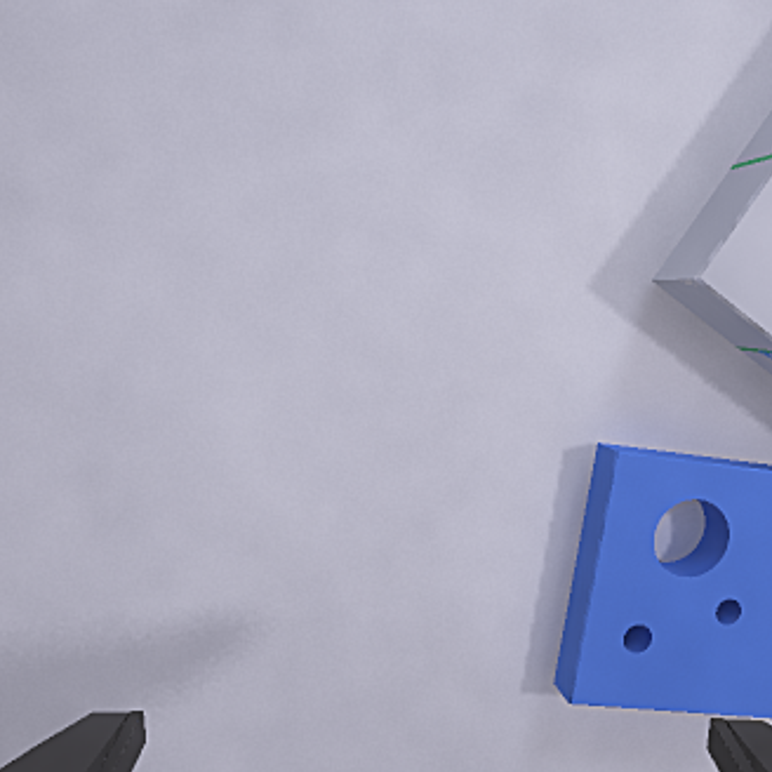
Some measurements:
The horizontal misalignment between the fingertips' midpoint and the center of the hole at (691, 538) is 81 mm.
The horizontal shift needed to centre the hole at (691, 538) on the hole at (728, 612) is 23 mm.
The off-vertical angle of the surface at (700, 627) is 90°.
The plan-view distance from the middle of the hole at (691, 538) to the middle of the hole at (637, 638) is 29 mm.
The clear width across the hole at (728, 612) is 7 mm.
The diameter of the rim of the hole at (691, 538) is 20 mm.
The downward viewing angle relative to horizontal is 80°.
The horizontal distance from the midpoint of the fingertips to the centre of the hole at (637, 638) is 71 mm.
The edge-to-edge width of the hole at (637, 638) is 8 mm.
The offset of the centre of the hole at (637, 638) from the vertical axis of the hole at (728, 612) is 25 mm.
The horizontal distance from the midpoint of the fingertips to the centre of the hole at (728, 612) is 93 mm.
